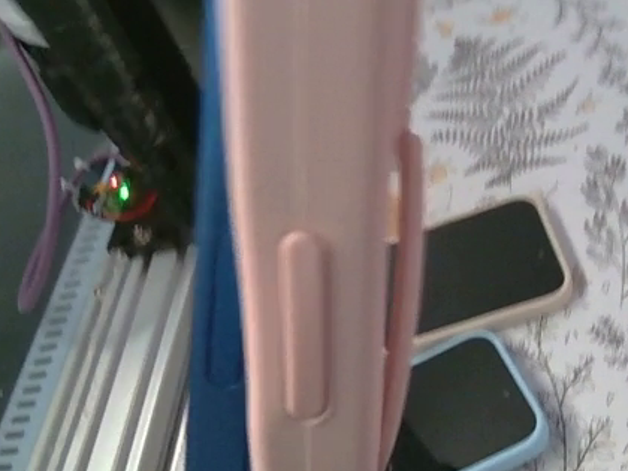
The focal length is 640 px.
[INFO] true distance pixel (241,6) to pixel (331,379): 3.2cm
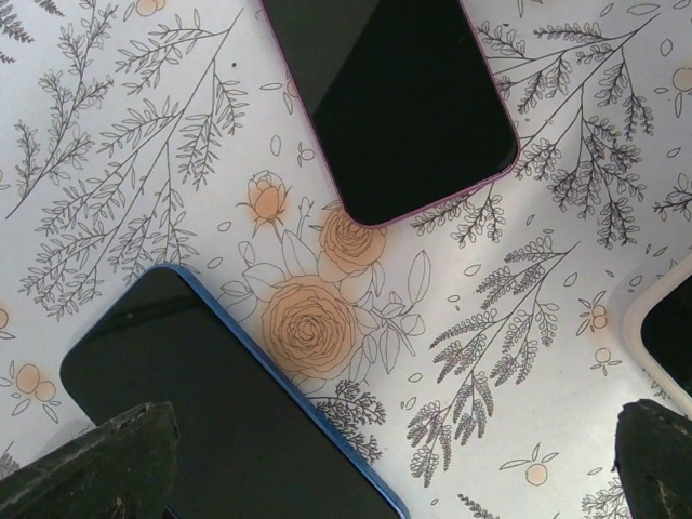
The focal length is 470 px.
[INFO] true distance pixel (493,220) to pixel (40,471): 15.4cm
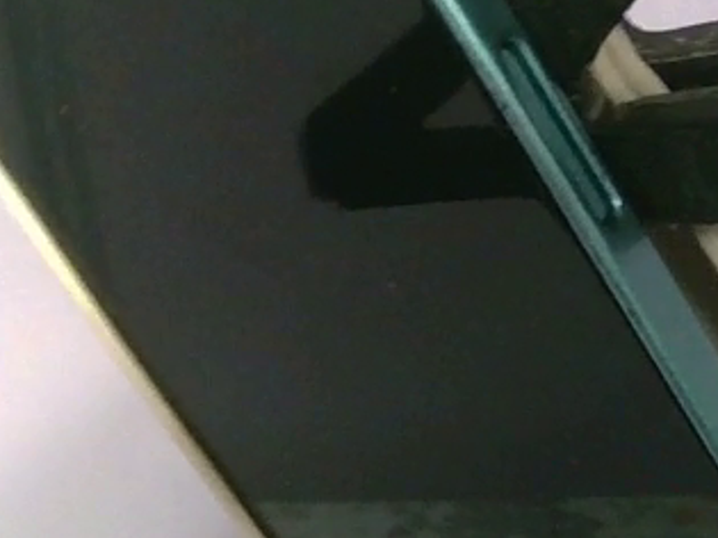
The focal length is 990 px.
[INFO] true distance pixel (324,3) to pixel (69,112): 3.9cm
